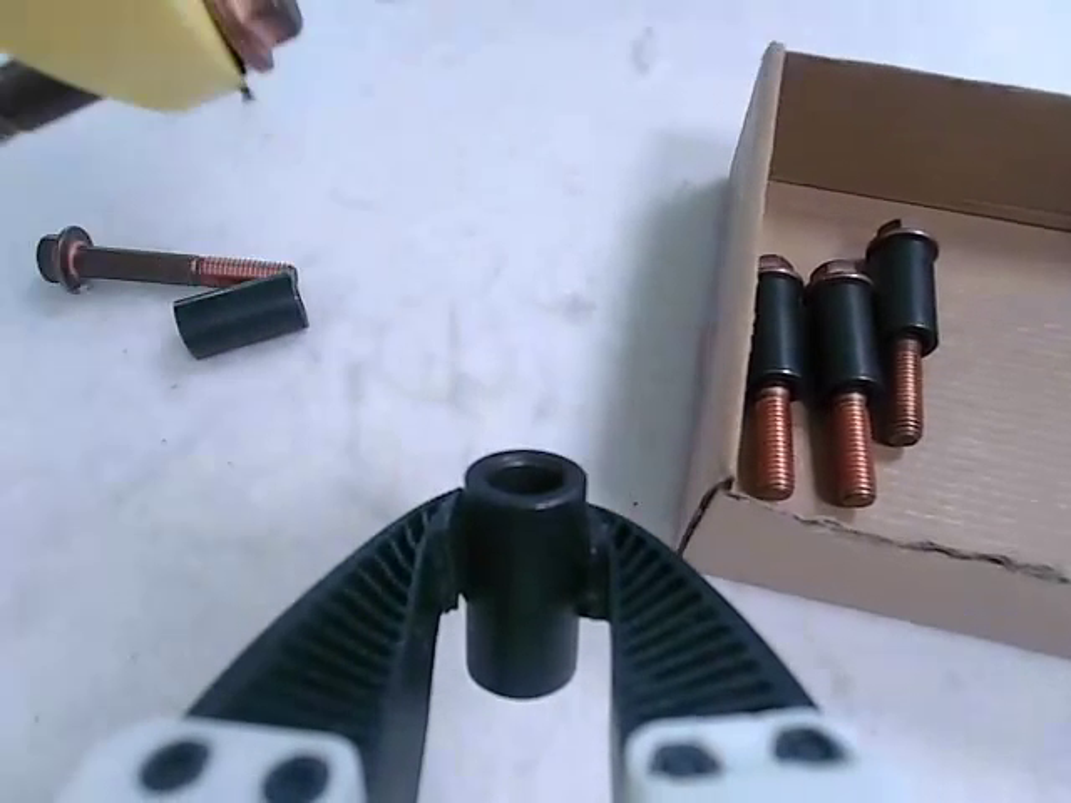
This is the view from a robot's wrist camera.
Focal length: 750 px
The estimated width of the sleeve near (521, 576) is 0.8 inches.
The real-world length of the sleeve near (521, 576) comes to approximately 1.6 inches.
